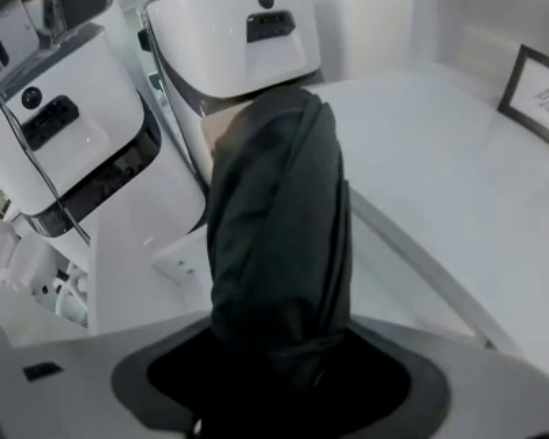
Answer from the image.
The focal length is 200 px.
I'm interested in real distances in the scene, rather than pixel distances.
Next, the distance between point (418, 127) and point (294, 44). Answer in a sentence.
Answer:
The estimated distance from point (294, 44) to point (418, 127) is 573 mm.
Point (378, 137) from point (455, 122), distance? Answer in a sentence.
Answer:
Measured in 3D, the distance from point (378, 137) to point (455, 122) is 124 mm.
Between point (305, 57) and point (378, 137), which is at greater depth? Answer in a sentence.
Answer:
Looking at point (305, 57) and point (378, 137), the one further back is point (305, 57).
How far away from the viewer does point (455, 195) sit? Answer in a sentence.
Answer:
Looking through the camera, point (455, 195) is about 128 mm away.
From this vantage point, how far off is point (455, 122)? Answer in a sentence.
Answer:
The distance from the camera to point (455, 122) is 185 mm.
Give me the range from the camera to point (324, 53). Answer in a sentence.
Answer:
In camera coordinates, point (324, 53) has a depth of 751 mm.
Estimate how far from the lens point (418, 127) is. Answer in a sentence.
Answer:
The scene depth at point (418, 127) is 185 mm.
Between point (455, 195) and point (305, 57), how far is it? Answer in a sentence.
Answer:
Point (305, 57) and point (455, 195) are 685 mm apart.
